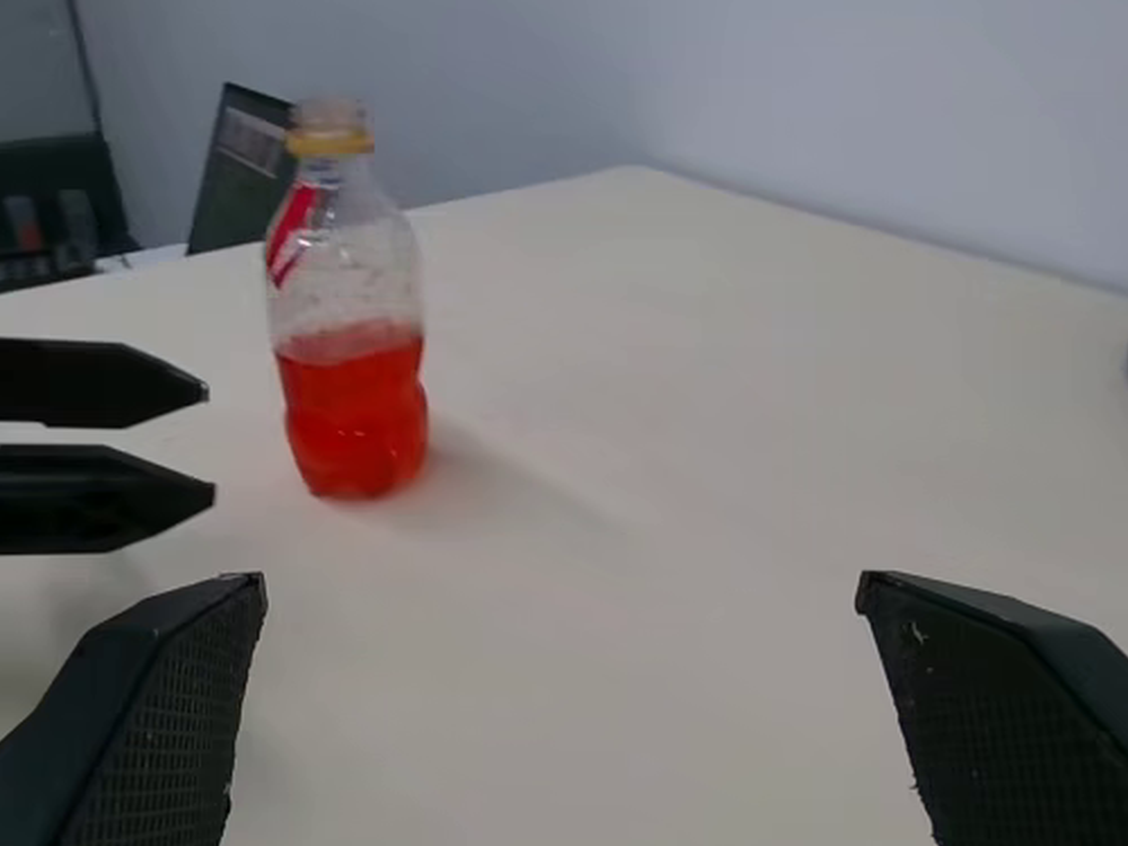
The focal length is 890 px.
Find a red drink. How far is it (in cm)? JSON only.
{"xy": [355, 395], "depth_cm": 35.3}
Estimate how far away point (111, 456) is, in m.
0.240
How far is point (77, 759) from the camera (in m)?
0.062
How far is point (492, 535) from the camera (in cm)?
36.0
